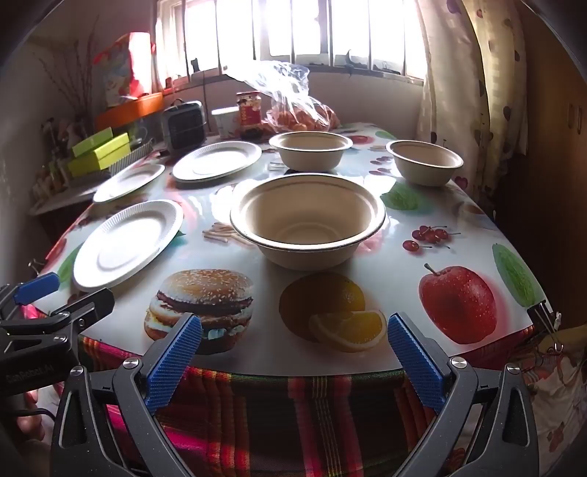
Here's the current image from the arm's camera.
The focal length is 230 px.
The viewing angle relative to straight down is 51 deg.
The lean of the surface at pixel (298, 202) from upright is 37 deg.
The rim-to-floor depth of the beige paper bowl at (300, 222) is 0.047 metres.
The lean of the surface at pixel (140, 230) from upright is 89 deg.
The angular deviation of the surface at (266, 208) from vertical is 33 deg.
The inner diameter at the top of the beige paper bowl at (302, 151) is 0.120 metres.
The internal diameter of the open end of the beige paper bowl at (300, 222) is 0.122 metres.
